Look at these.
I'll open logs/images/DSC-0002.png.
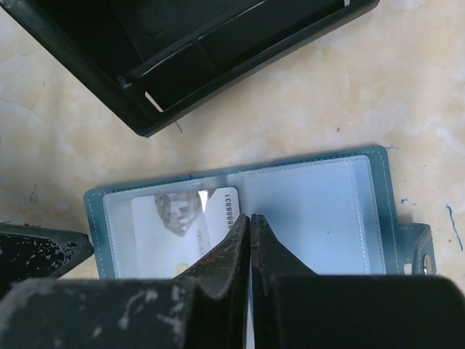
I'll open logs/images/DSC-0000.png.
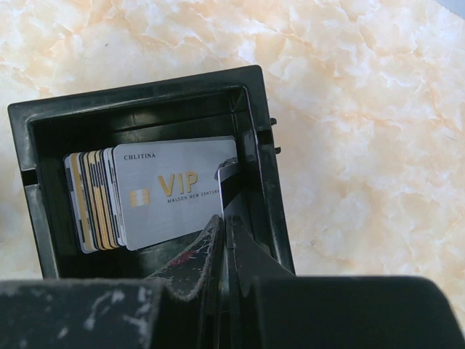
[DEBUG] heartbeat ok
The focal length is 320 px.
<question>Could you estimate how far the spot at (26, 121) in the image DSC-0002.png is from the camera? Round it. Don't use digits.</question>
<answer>eighteen centimetres</answer>
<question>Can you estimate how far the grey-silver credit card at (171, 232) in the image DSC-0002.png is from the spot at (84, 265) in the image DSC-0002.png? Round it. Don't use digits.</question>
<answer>six centimetres</answer>
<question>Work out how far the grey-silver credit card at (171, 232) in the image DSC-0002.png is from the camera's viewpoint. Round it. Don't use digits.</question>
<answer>sixteen centimetres</answer>
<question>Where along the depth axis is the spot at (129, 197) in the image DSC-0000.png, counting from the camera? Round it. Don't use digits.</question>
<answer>sixteen centimetres</answer>
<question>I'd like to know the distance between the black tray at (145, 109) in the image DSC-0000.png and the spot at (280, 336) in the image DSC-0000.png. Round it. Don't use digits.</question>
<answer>fourteen centimetres</answer>
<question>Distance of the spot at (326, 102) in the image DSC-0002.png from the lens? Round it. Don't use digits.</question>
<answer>sixteen centimetres</answer>
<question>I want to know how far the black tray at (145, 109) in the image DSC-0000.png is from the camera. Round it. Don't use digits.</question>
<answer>sixteen centimetres</answer>
